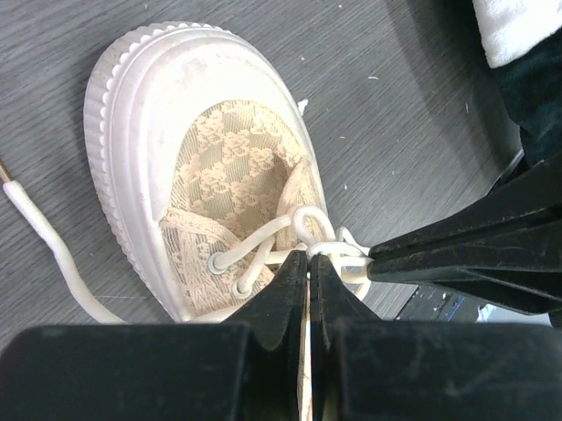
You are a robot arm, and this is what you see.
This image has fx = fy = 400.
Q: What distance separates the spot at pixel x=437, y=93 from the camera?
A: about 307 mm
Q: How far off is the spot at pixel x=151, y=78 from whoever took this picture?
A: about 137 mm
Q: Would the spot at pixel x=199, y=202 be more than 310 mm from the camera in this shot? Write 1 for yes and 0 for no.
A: 0
